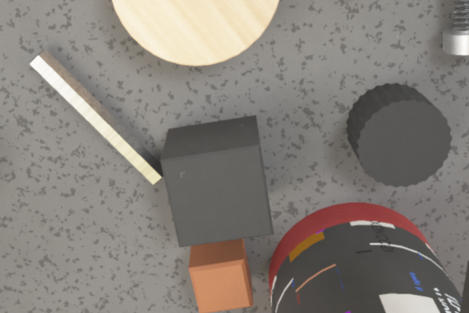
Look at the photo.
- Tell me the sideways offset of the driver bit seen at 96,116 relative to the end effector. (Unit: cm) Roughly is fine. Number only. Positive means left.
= 4
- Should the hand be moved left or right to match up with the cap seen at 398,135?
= right
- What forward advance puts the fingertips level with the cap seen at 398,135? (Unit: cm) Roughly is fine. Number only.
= 8
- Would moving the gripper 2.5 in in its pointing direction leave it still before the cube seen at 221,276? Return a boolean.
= true
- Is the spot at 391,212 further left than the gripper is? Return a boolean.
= false
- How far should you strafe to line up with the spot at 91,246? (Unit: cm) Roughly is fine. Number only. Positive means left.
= 4
